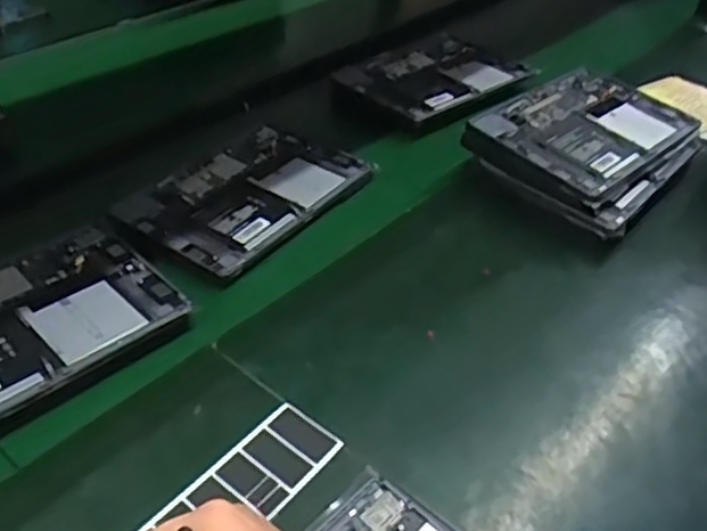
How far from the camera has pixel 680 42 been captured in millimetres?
1179

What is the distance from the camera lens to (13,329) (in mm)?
570

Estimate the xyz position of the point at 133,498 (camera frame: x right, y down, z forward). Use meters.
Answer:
(-0.147, 0.155, 0.478)

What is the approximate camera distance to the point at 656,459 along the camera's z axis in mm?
557

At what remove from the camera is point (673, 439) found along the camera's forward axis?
22.69 inches

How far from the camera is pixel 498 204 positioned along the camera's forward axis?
0.755 m

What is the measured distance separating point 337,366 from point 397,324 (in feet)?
0.244

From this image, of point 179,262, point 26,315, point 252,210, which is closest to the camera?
point 26,315

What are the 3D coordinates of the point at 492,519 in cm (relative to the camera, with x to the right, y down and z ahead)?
(9.6, 17.5, 50.0)

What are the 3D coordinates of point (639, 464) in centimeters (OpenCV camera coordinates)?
(21.6, 15.0, 55.2)

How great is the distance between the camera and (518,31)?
138.3 cm

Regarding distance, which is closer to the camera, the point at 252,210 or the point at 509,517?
the point at 509,517

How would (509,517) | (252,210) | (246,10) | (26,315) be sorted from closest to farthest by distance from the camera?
(509,517), (26,315), (252,210), (246,10)

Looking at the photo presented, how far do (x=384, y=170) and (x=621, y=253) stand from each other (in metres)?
0.266

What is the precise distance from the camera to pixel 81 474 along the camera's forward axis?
48.2cm

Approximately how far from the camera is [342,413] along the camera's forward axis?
554 millimetres

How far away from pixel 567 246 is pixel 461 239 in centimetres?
11.0

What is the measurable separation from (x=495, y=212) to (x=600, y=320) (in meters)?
0.155

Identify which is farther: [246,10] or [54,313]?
[246,10]

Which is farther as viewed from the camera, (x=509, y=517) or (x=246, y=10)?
(x=246, y=10)

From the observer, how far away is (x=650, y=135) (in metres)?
0.805

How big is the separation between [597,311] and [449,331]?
6.02 inches

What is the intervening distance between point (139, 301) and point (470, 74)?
1.889ft
